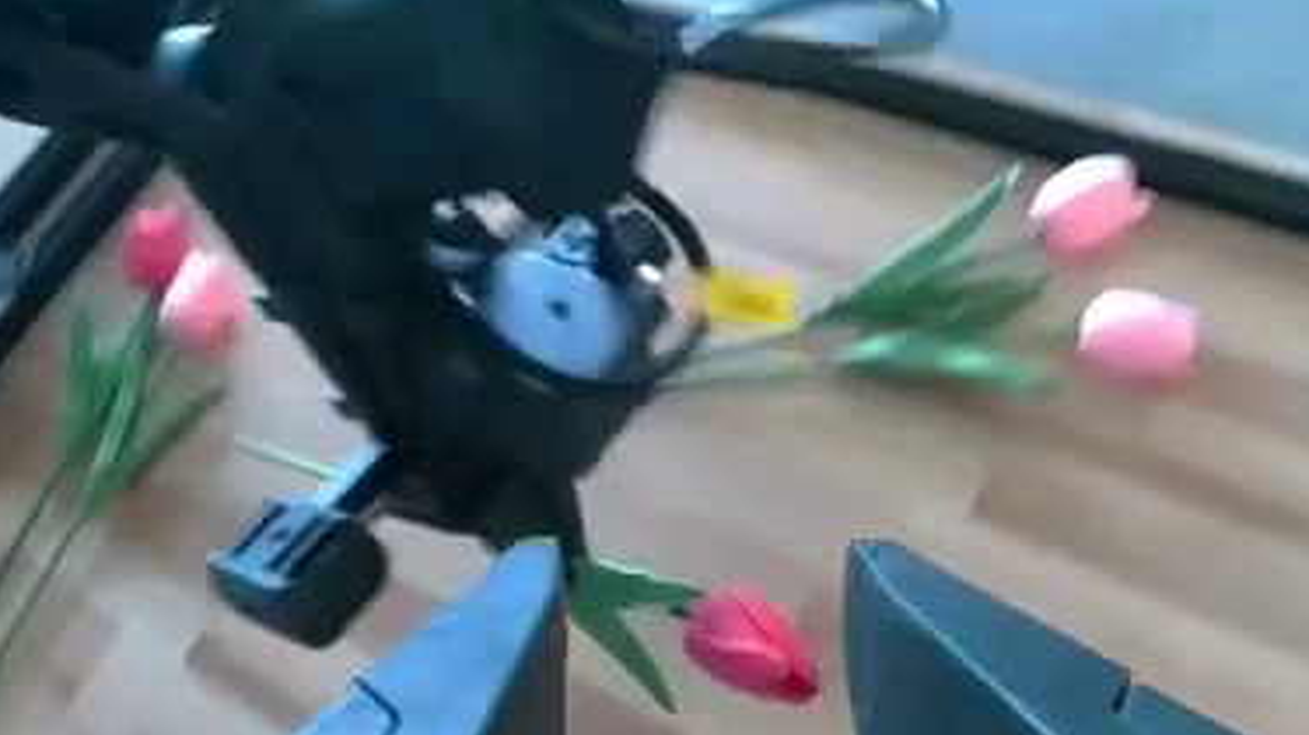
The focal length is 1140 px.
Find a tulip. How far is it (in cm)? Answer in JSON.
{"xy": [159, 236], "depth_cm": 62.5}
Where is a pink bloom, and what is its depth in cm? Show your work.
Pixel: (1139, 327)
Endpoints: (1133, 378), (1144, 291)
Size in the image = sqrt((1144 - 1133)^2 + (378 - 291)^2) = 88 px
True size ≈ 3.7 cm
Depth = focal length * true size / size in the image = 1140 * 3.7 / 88 = 47.9 cm
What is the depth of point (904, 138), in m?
0.58
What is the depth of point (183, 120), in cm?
25.8
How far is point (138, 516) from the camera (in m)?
0.58
